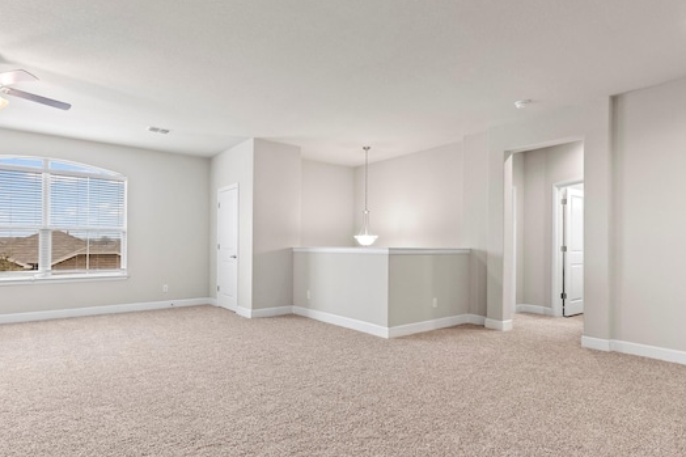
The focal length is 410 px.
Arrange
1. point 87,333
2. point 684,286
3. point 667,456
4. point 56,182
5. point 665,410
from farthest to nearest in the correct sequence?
point 56,182
point 87,333
point 684,286
point 665,410
point 667,456

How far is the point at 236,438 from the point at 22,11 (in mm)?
2960

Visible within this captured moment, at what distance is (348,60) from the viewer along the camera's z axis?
3421 mm

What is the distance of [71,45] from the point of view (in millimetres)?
3165

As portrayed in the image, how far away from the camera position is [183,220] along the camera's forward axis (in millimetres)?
7108

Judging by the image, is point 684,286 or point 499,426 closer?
point 499,426

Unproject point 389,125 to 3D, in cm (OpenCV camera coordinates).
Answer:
(59, -130, 526)

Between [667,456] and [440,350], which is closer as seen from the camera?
[667,456]

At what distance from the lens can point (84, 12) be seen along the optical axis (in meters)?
2.72

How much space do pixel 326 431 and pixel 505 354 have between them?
7.78ft

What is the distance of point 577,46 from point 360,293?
3.34 meters

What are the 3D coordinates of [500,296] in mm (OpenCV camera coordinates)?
(1986, 860, 5171)

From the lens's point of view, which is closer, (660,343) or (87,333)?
(660,343)

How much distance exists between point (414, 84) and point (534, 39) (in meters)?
1.13

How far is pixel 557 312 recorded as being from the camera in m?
6.16

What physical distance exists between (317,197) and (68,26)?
4.85 metres

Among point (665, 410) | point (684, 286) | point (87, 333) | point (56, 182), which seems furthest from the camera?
point (56, 182)

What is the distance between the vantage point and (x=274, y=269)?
622 centimetres

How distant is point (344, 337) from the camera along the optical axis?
4716 millimetres

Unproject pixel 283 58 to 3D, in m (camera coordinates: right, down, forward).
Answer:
(-0.48, -1.37, 3.39)

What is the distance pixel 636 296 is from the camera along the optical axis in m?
3.98

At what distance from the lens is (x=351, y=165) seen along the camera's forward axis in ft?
25.9

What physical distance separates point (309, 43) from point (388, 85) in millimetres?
1064
